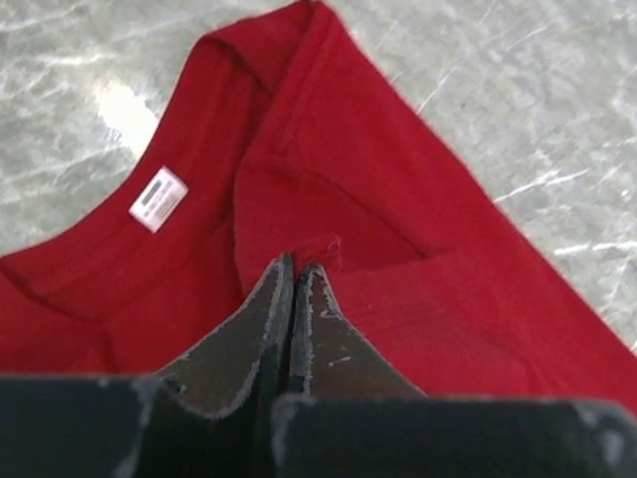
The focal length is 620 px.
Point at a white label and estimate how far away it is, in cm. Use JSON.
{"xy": [165, 191], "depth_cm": 29.6}
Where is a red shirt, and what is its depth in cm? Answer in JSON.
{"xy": [301, 155], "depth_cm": 31.7}
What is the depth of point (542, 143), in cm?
37.5
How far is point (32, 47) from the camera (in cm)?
29.1
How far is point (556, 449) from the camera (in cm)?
3.2
